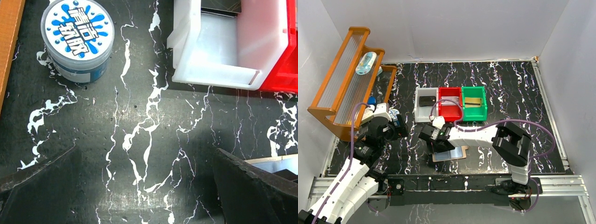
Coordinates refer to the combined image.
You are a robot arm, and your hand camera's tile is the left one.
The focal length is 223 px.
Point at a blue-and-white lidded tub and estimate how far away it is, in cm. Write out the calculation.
Position in the image: (77, 36)
Edge pixels: (43, 40), (113, 40)
Size in pixels = 113 - 43 = 70 px
True size ≈ 6.0 cm
Distance from the camera = focal length × true size / size in pixels = 223 × 6.0 / 70 = 19.1 cm
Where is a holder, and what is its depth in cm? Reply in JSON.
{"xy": [284, 161], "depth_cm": 32.8}
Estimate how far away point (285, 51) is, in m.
0.254
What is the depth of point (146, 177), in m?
0.273
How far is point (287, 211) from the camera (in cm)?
6.8
